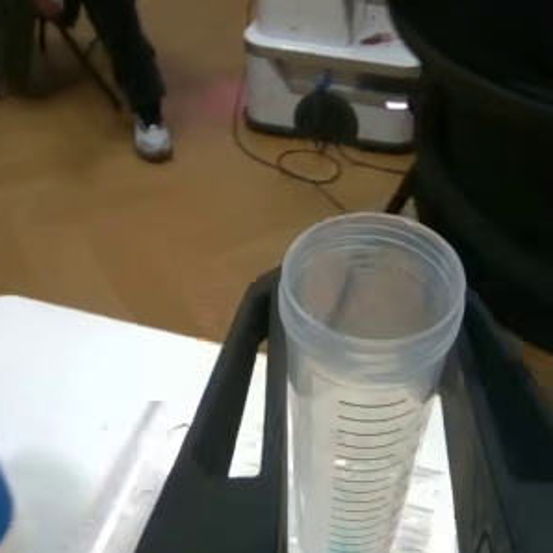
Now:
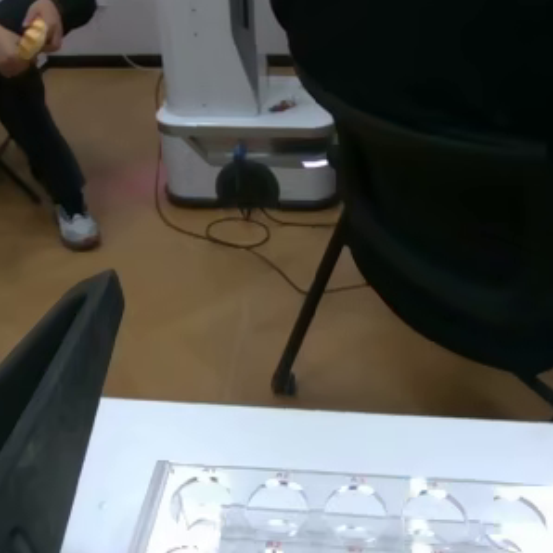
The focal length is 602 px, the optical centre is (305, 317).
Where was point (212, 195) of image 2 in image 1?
[289, 124]
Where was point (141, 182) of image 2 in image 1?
[221, 101]
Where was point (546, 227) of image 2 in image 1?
out of view
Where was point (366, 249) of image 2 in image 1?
[431, 206]
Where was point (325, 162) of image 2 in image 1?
[406, 106]
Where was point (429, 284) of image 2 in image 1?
[488, 253]
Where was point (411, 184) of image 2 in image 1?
[486, 144]
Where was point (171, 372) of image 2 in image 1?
[220, 296]
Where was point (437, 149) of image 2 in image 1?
[516, 112]
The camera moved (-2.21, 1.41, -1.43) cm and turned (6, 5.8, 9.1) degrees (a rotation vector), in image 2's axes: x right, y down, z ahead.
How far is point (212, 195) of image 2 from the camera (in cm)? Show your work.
In image 1: (289, 124)
Lens distortion: small
Corrected for the turn = (289, 124) rotated by (-6, -5.8, -9.1) degrees = (204, 199)
Disparity in x = 204 - 212 = -8 px, too small to triangulate
Depth by eye: about 194.0 cm
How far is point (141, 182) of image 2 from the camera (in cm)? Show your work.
In image 1: (221, 101)
Lens distortion: small
Corrected for the turn = (221, 101) rotated by (-6, -5.8, -9.1) degrees = (133, 186)
Disparity in x = 133 - 141 = -8 px, too small to triangulate
Depth by eye: about 209.4 cm
